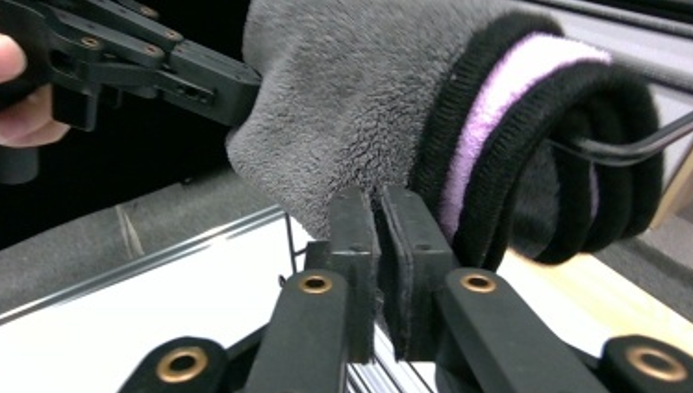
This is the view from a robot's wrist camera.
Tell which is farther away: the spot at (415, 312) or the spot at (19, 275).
The spot at (19, 275), by depth.
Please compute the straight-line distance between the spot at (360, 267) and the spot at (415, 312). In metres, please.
It comes to 0.014 m.
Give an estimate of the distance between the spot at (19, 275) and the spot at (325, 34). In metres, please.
About 1.473 m.
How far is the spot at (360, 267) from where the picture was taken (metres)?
Roughly 0.078 m from the viewpoint.
